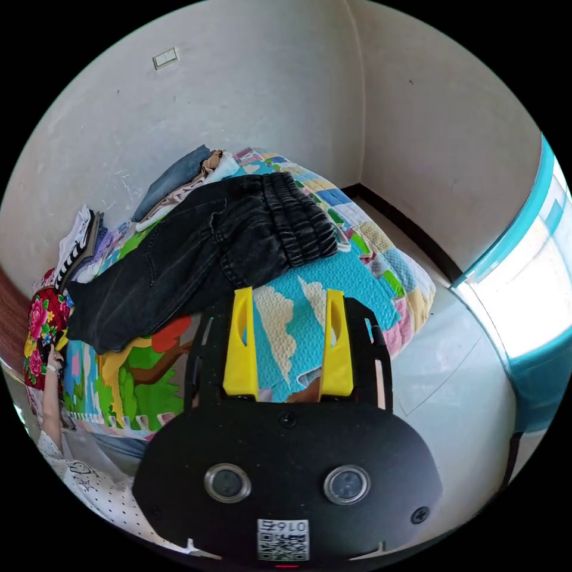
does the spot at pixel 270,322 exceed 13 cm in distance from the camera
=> Yep
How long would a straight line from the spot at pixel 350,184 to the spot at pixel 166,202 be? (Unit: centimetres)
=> 199.0
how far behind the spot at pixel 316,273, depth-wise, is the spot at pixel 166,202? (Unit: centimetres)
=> 30.8
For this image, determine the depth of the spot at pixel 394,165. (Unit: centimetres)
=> 119.6
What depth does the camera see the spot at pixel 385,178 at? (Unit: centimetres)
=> 140.4
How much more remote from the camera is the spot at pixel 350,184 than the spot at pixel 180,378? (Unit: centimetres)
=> 145.7
